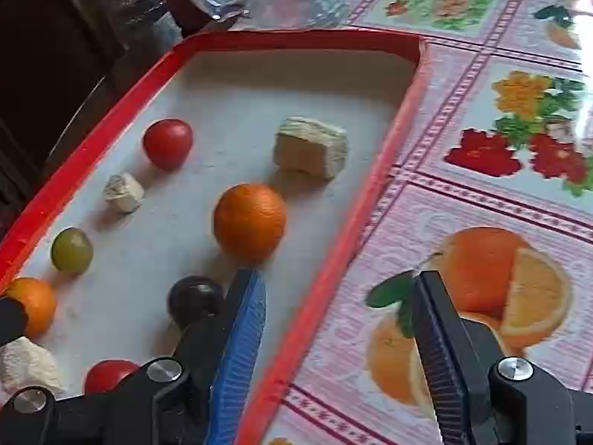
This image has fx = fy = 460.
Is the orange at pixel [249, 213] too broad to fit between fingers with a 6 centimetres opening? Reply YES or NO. NO
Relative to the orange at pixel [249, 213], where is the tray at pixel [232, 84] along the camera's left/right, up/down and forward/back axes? Left 3.7 centimetres, then up 8.0 centimetres, then forward 12.8 centimetres
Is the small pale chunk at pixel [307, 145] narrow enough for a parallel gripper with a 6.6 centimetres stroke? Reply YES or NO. YES
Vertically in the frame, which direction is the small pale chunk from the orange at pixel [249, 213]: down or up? Up
